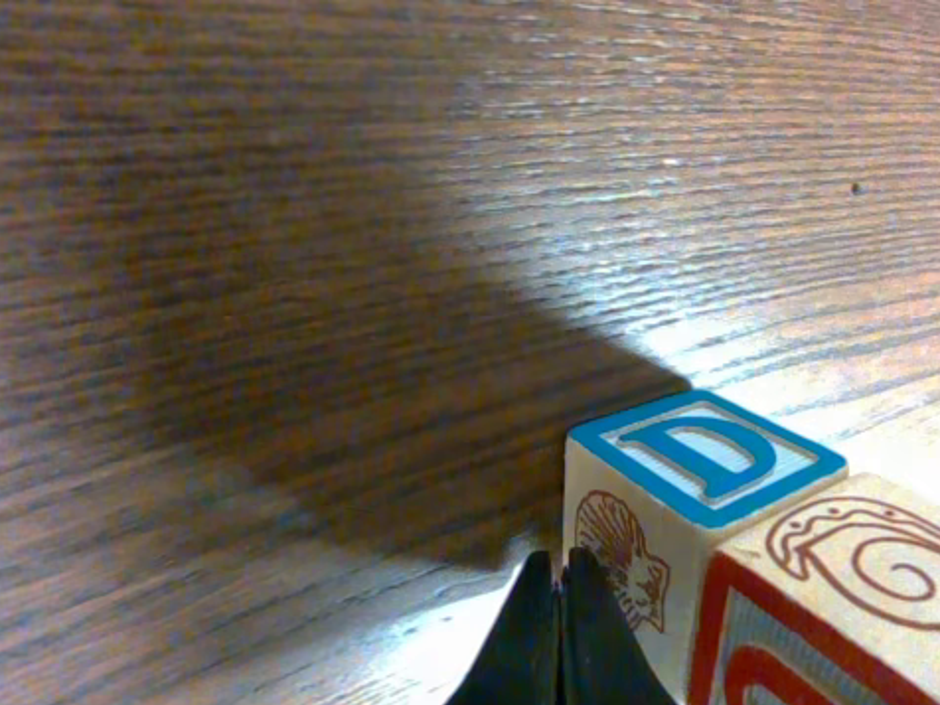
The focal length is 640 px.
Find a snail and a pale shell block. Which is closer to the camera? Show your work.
Snail: pixel (607, 526), depth ≈ 9.1 cm
Pale shell block: pixel (877, 609), depth ≈ 6.7 cm
Depths: 6.7 < 9.1
Answer: pale shell block
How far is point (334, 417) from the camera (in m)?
0.076
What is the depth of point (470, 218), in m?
0.079
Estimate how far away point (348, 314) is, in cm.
7.4
